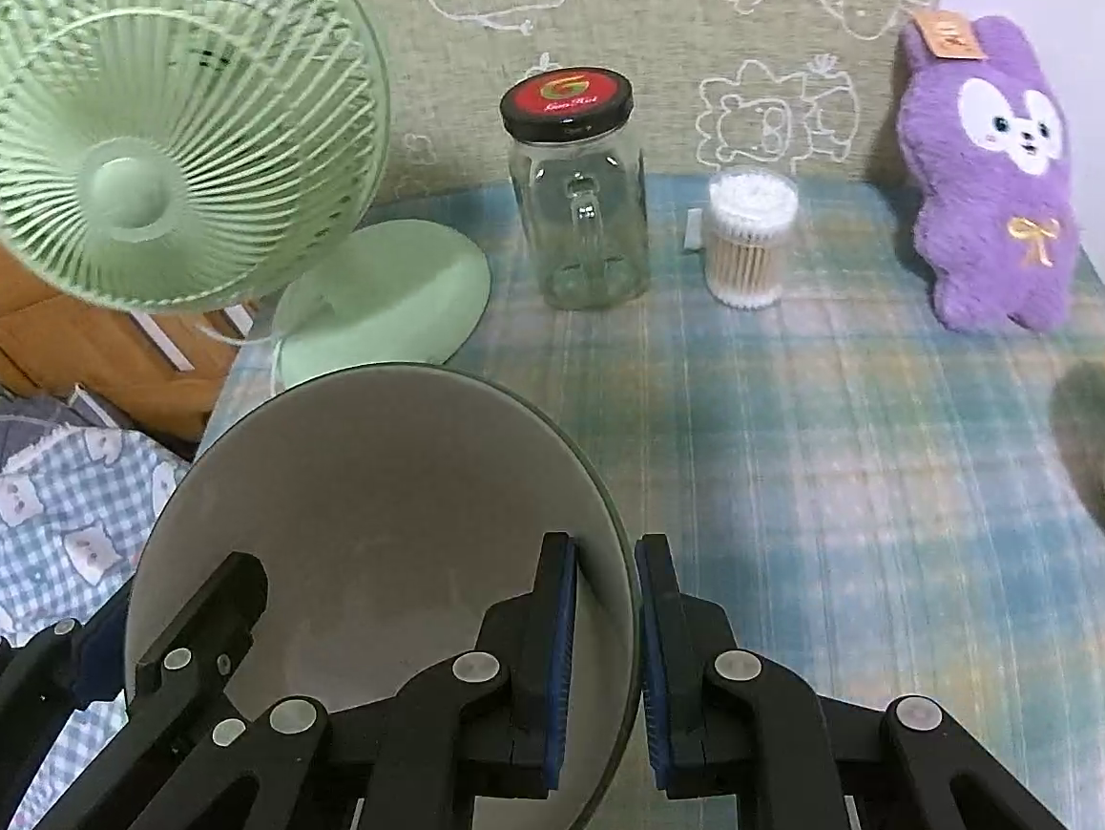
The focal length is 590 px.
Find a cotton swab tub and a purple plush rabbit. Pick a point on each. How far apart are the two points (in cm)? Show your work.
Cotton swab tub: at (748, 235), depth ≈ 31.6 cm
Purple plush rabbit: at (995, 177), depth ≈ 28.0 cm
Offset in the image plane ≈ 16.3 cm
Depth offset = 31.6 - 28.0 = 3.6 cm
Total distance = √(offset in the image plane² + depth offset²) = √(16.3² + 3.6²) = 16.7 cm
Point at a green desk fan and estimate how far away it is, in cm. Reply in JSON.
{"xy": [176, 132], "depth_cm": 15.2}
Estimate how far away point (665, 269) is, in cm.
39.2
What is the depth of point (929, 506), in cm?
27.4
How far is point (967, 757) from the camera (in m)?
0.055
